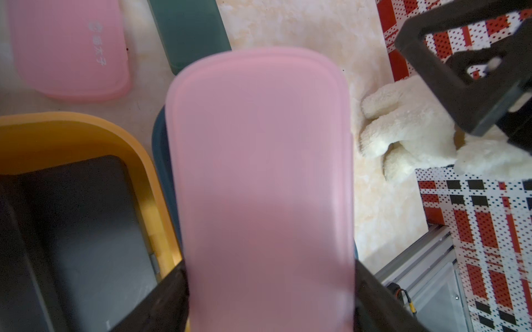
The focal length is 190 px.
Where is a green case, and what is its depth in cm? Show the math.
Location: (189, 23)
Opposite edges: (160, 37), (221, 18)
Size in pixels = sqrt((221 - 160)**2 + (37 - 18)**2) = 64 px
Physical size ~ 6.9 cm
Depth = focal length * physical size / size in pixels = 190 * 6.9 / 64 = 20.5 cm
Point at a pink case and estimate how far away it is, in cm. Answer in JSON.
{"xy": [67, 35], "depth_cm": 16.1}
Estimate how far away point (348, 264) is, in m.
0.076
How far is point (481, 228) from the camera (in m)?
0.377
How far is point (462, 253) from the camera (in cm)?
41.3
